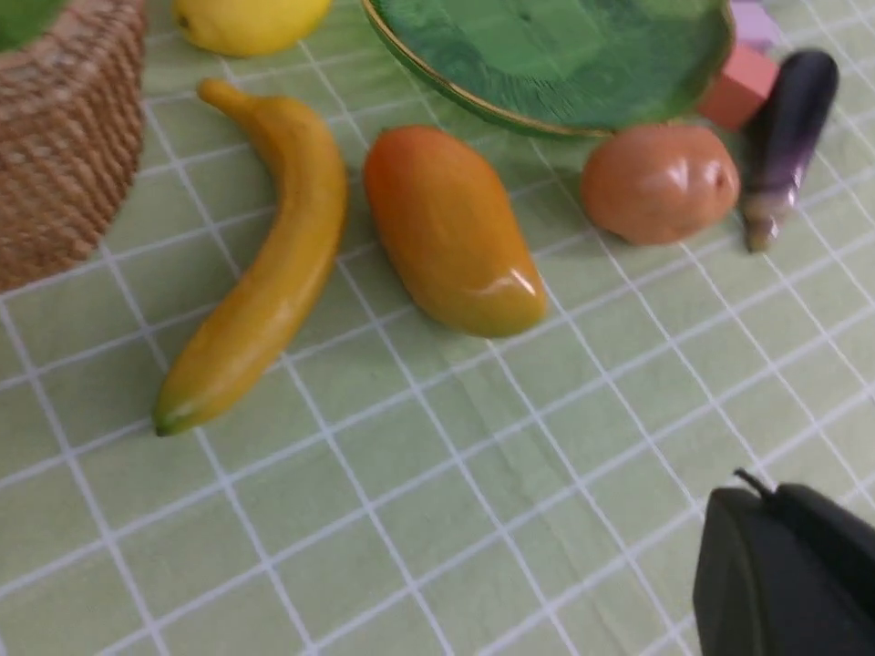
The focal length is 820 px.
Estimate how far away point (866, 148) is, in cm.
58.6
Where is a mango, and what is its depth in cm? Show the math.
Position in the image: (437, 194)
Edges: (407, 126), (492, 337)
Span in the image = √((492 - 407)² + (337 - 126)²) = 227 px
Physical span ≈ 11.1 cm
Depth = focal length · physical span / span in the image = 820 · 11.1 / 227 = 40.1 cm
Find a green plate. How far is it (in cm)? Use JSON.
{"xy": [562, 66], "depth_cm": 52.9}
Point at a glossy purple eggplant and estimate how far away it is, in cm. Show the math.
Position in the image: (785, 128)
Edges: (744, 135), (810, 160)
Span in the image = √((810 - 744)² + (160 - 135)²) = 71 px
Physical span ≈ 4.4 cm
Depth = focal length · physical span / span in the image = 820 · 4.4 / 71 = 50.8 cm
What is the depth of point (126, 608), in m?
0.320
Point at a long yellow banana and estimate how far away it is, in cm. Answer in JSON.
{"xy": [254, 322], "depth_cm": 35.1}
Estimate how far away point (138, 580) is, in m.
0.325
